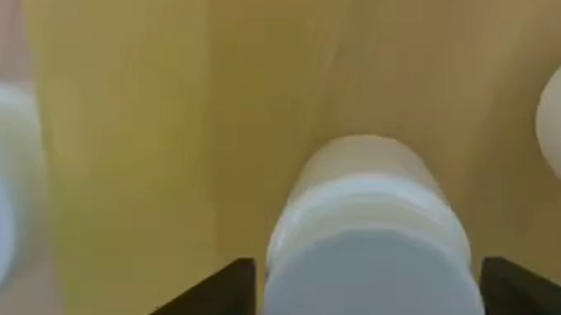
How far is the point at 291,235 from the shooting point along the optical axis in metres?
0.088

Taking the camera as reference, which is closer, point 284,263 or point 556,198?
point 284,263

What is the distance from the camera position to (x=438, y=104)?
5.64 inches

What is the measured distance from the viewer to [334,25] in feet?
0.470

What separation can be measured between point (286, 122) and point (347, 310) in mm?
77

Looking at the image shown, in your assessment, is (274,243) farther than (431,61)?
No

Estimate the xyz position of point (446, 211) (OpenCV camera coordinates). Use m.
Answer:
(0.029, 0.010, 0.091)

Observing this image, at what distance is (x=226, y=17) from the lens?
14.7 centimetres

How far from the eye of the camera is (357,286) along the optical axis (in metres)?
0.080

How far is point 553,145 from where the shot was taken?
12.9 centimetres

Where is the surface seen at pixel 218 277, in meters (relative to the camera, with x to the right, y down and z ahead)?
(-0.011, 0.021, 0.093)

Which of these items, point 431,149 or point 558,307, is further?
point 431,149

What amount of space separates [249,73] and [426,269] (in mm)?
86

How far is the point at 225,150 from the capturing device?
153 millimetres

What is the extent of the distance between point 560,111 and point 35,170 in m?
0.116

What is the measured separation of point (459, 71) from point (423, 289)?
80 millimetres

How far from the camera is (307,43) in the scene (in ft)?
0.477

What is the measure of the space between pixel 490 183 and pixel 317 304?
3.33 inches

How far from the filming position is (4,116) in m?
0.093

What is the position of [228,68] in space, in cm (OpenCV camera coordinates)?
(-1.4, -2.4, 14.9)

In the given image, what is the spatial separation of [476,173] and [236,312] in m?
0.088
